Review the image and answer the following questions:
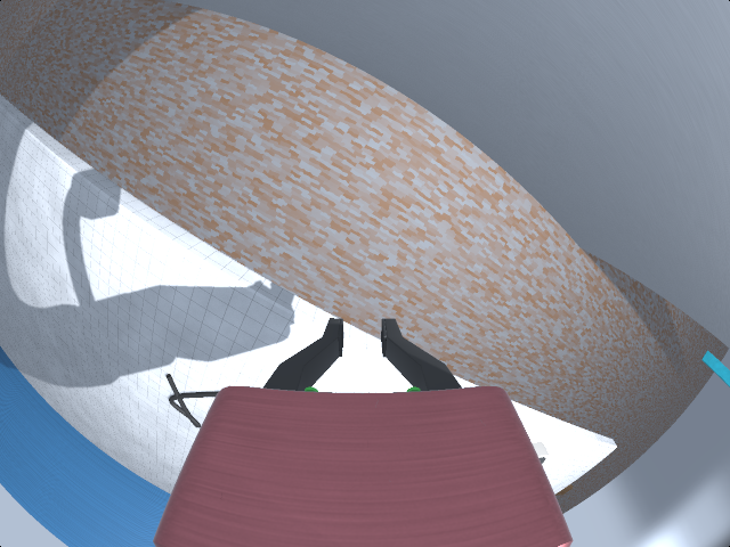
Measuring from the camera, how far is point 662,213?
0.248 metres

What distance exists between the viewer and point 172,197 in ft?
2.519

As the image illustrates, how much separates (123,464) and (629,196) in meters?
1.218

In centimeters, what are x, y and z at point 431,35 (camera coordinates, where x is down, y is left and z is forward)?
(-34.7, -9.7, 30.3)

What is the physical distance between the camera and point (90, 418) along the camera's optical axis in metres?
0.341

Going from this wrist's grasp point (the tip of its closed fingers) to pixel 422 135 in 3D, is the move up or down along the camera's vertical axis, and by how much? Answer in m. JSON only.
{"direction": "up", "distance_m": 0.415}

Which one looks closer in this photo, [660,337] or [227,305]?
[227,305]

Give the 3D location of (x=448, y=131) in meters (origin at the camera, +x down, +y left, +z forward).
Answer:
(-0.401, -0.237, 0.708)

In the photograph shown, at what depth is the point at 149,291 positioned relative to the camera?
21.9 centimetres

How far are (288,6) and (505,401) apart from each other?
0.704 meters

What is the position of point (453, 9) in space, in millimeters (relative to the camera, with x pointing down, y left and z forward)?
(-307, -103, 216)

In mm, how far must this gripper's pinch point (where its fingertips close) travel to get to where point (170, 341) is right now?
226

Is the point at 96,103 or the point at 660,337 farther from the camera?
the point at 660,337

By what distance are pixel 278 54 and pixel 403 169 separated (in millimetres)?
505

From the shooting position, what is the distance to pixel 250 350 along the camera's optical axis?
0.796 ft

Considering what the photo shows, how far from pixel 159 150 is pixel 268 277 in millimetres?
586

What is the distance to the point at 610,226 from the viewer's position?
459 mm

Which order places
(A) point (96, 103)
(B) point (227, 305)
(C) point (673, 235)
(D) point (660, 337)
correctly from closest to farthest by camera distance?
1. (B) point (227, 305)
2. (C) point (673, 235)
3. (A) point (96, 103)
4. (D) point (660, 337)

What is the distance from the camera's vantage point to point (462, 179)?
761 mm

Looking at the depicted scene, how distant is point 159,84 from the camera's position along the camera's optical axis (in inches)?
24.09

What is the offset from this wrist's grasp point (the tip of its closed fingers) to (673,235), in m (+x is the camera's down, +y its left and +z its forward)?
(-0.090, -0.490, 0.103)

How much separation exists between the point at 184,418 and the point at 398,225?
71.1 centimetres

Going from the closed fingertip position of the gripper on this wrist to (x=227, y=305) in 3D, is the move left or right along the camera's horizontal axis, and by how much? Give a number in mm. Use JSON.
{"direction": "left", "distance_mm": 117}

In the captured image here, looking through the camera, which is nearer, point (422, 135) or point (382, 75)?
point (382, 75)

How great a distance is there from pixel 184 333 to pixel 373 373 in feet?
0.625

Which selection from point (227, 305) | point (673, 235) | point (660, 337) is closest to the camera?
point (227, 305)

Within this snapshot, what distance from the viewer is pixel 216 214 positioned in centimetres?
79.6
